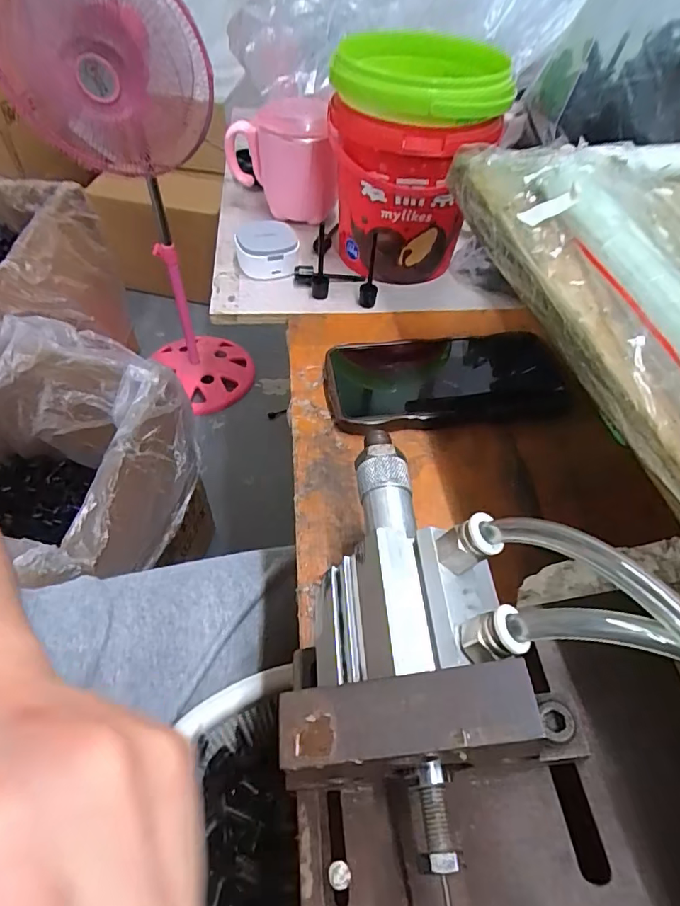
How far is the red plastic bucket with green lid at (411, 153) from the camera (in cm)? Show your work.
Edge pixels: (419, 31), (419, 284)
Actual span: about 21.2 cm
Apparent span = 284 - 31 = 253 px
Focal length: about 500 px
Distance from the camera = focal length * actual span / apparent span = 500 * 21.2 / 253 = 41.9 cm
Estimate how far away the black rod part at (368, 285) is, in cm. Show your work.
Edge pixels: (376, 231), (365, 309)
Actual span: about 6.4 cm
Apparent span = sqrt((376 - 365)^2 + (309 - 231)^2) = 79 px
Distance from the camera = focal length * actual span / apparent span = 500 * 6.4 / 79 = 40.5 cm
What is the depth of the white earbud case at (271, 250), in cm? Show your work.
Edge pixels: (235, 246), (299, 246)
Actual span: about 5.8 cm
Apparent span = 299 - 235 = 64 px
Distance from the camera = focal length * actual span / apparent span = 500 * 5.8 / 64 = 45.3 cm
